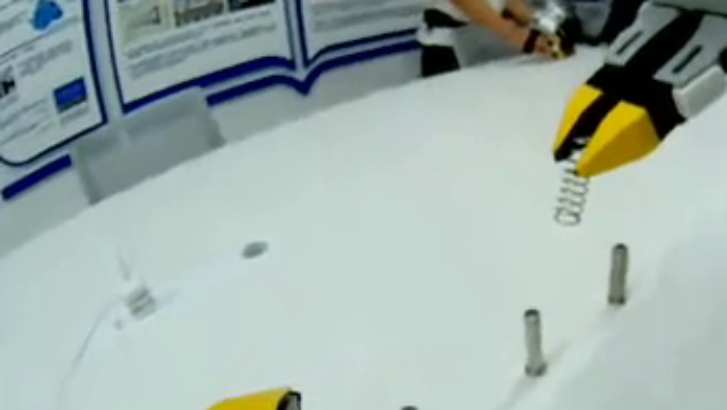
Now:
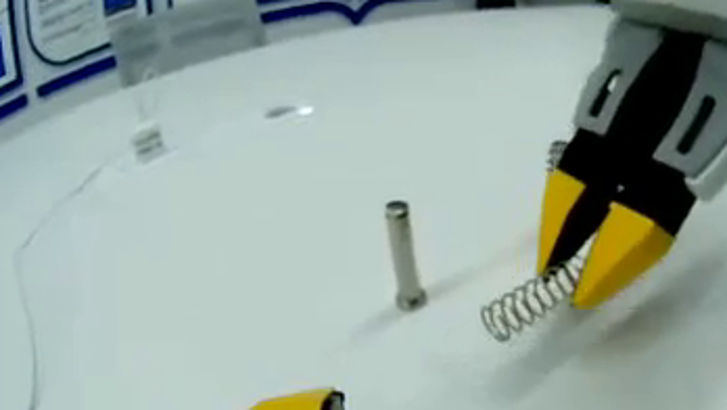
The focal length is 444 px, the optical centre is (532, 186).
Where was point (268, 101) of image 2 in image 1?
[241, 230]
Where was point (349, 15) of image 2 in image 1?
[297, 86]
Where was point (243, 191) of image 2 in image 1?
[247, 355]
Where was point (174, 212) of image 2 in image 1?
[188, 382]
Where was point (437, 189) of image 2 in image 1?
[426, 338]
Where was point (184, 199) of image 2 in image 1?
[194, 367]
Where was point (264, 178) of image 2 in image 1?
[263, 339]
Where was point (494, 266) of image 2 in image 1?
out of view
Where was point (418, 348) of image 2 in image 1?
out of view
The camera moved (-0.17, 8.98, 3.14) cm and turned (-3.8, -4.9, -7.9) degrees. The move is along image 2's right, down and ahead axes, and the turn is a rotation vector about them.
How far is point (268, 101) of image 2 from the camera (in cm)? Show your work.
In image 1: (241, 230)
Lens distortion: too large to triangulate
Depth ≈ 51.1 cm
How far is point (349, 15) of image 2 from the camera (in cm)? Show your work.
In image 1: (297, 86)
Lens distortion: too large to triangulate
Depth ≈ 209.4 cm
